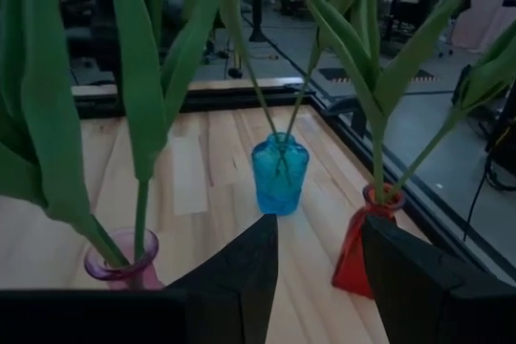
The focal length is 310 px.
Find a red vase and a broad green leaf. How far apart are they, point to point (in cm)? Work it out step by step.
Red vase: at (351, 281), depth ≈ 30.4 cm
Broad green leaf: at (142, 94), depth ≈ 12.7 cm
Gap in the image plane ≈ 18.2 cm
Depth gap = 30.4 - 12.7 = 17.7 cm
Distance = √(gap in the image plane² + depth gap²) = √(18.2² + 17.7²) = 25.4 cm
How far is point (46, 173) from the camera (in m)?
0.11
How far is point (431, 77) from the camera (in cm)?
361.0
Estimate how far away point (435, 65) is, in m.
4.02
